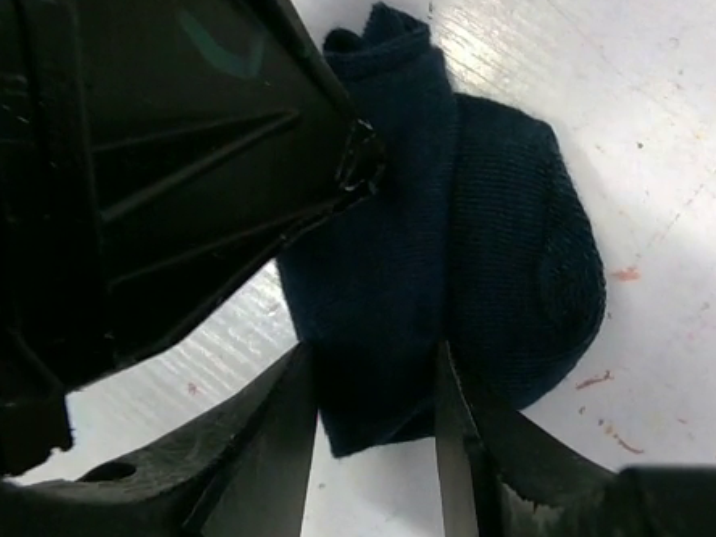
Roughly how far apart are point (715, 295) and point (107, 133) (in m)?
0.133

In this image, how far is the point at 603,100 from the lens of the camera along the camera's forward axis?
144 mm

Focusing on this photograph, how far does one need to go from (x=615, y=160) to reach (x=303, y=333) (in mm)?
84

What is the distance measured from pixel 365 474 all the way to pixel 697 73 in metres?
0.129

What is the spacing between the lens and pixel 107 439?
0.186 meters

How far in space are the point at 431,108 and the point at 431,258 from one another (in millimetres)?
33

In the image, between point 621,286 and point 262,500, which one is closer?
point 262,500

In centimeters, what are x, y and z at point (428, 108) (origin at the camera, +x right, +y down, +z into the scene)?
(1.5, -3.5, 13.9)

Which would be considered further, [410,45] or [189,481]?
[410,45]

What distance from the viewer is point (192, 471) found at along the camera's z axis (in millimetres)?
76

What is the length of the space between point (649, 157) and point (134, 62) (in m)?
0.113

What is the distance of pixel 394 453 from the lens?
0.549 ft

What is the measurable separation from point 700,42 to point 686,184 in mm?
32

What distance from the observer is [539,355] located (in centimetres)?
14.3

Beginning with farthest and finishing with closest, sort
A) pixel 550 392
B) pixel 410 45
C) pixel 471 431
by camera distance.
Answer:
pixel 550 392 > pixel 410 45 > pixel 471 431

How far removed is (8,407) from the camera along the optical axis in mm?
61

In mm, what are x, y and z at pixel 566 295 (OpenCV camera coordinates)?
(47, 6, 140)

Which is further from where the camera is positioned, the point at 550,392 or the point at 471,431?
the point at 550,392

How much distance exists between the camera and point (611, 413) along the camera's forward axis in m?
0.153

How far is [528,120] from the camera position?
145 millimetres

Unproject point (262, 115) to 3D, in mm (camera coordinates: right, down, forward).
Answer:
(-16, -25, 105)

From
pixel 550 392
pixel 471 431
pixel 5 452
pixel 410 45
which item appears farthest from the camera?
pixel 550 392

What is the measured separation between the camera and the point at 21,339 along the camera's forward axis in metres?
0.070
